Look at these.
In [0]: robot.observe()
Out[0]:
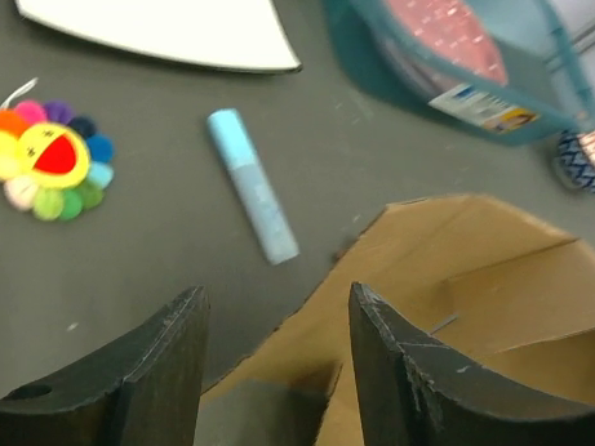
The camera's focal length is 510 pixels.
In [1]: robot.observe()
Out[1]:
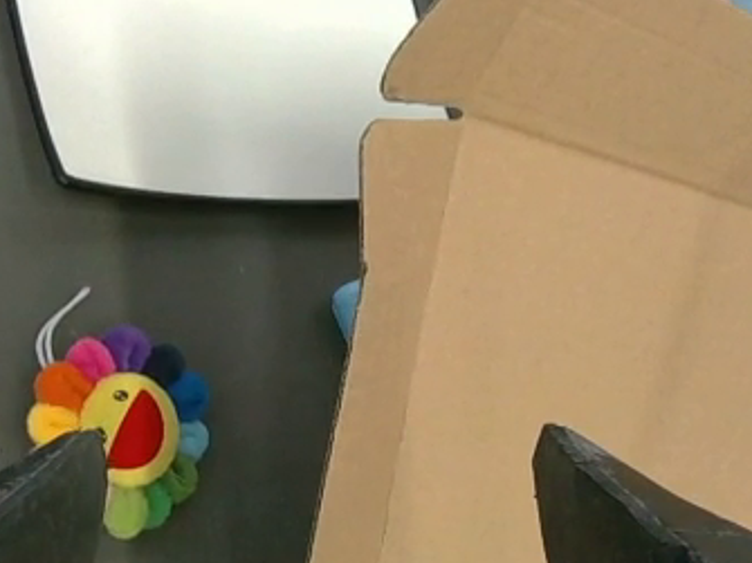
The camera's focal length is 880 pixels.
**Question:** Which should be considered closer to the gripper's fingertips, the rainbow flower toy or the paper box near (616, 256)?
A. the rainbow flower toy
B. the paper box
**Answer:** A. the rainbow flower toy

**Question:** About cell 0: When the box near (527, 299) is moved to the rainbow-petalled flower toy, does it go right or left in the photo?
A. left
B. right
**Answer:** A. left

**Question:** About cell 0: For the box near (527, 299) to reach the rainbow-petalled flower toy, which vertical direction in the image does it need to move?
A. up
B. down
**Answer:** A. up

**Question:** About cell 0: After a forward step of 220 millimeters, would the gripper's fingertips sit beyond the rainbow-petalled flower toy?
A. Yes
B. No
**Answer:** A. Yes

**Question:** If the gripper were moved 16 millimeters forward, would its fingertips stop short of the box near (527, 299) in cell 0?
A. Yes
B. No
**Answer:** A. Yes

